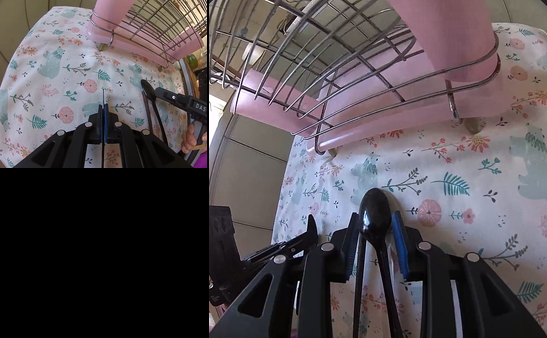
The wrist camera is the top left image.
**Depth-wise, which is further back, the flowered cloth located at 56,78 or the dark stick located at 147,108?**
the dark stick

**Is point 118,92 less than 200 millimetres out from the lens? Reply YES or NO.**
YES

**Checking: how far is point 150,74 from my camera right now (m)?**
0.202 metres

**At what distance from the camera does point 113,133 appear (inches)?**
2.9 inches

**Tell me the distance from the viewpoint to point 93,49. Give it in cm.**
16.6 centimetres

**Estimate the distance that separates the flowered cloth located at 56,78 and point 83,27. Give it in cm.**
13.9 centimetres

